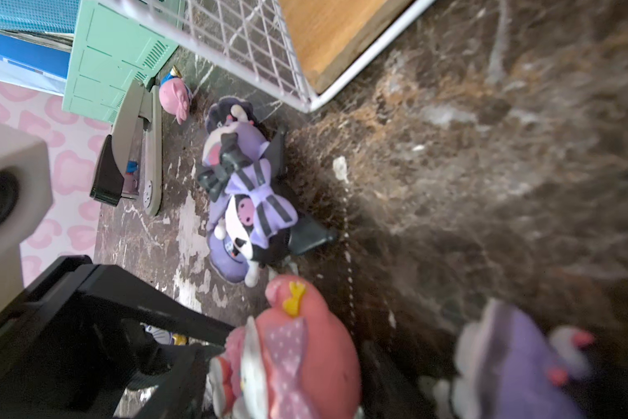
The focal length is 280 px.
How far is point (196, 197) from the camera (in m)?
0.23
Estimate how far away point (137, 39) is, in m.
0.30
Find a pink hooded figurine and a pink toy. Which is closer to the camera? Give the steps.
Pink hooded figurine: at (175, 95), depth ≈ 23.3 cm
Pink toy: at (285, 376), depth ≈ 7.7 cm
Comparison: 7.7 < 23.3
Closer: pink toy
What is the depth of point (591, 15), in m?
0.07
